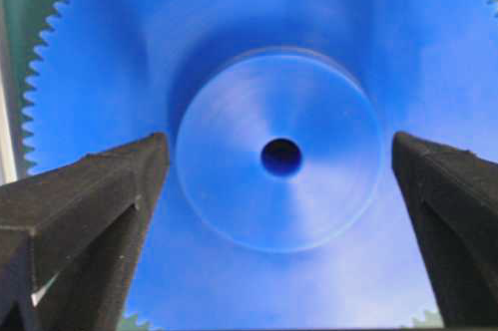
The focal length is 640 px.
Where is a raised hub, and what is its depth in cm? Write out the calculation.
Location: (277, 150)
Endpoints: (176, 151), (379, 151)
Size in the image = 379 − 176 = 203 px
Physical size ≈ 6.1 cm
Depth = focal length × physical size / size in the image = 640 × 6.1 / 203 = 19.2 cm
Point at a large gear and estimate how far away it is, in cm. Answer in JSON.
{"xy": [277, 81], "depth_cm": 18.4}
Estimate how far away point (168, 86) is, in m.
0.192
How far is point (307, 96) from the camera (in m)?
0.185
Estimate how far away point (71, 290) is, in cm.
13.0
